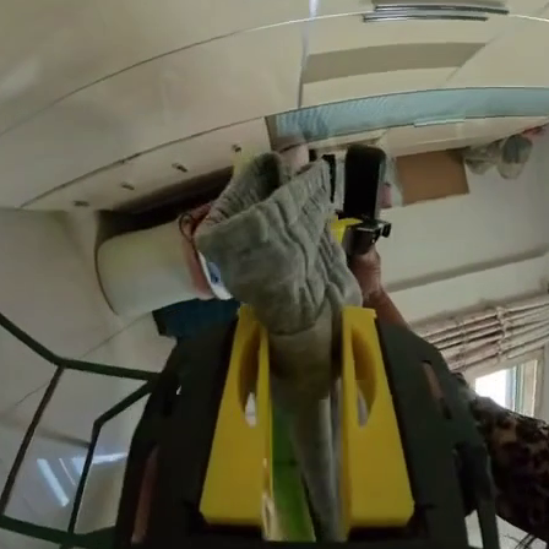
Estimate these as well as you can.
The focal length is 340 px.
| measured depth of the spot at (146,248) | 1.9 m |
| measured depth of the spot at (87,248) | 1.9 m |
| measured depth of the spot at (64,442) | 1.2 m |
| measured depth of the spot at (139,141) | 1.0 m |
